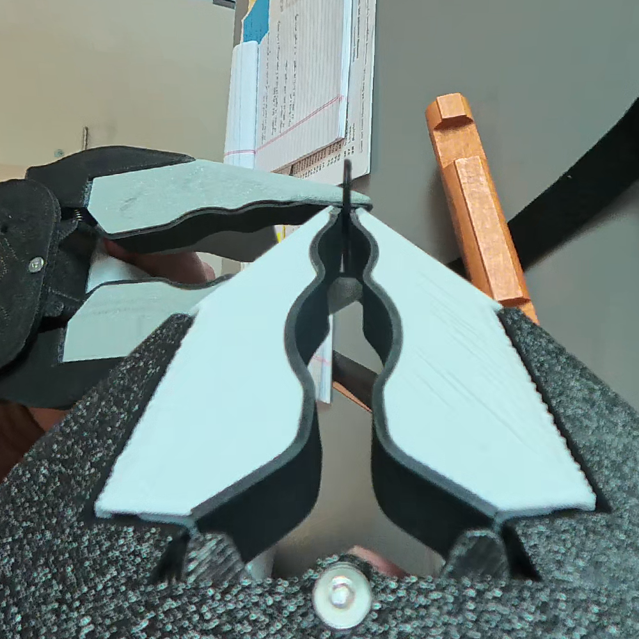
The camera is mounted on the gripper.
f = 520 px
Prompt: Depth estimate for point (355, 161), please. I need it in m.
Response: About 0.290 meters

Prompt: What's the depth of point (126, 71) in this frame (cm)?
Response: About 228.8 centimeters

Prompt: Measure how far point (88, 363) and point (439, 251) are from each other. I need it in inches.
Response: About 5.7 inches

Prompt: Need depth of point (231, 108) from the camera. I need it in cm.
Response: About 46.4 centimeters

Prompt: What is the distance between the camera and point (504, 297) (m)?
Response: About 0.165 meters

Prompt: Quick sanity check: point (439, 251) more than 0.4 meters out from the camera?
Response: No

